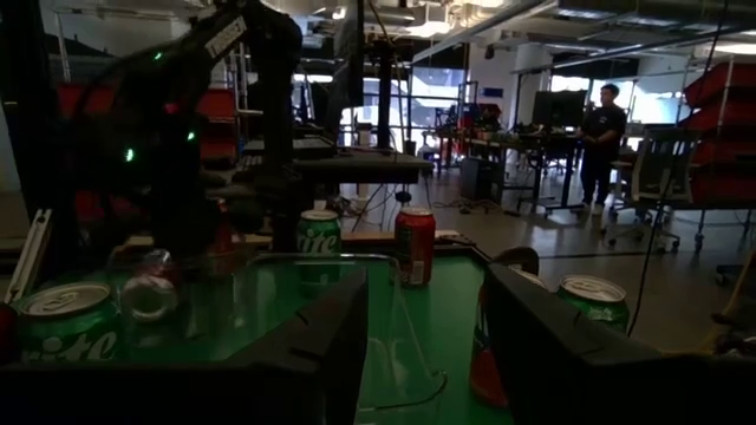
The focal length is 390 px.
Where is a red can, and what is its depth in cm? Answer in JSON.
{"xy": [414, 229], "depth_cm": 60.4}
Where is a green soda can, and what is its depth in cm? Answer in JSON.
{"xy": [319, 229], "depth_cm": 55.0}
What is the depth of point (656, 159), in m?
3.143
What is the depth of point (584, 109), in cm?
416.6
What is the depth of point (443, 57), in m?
5.238
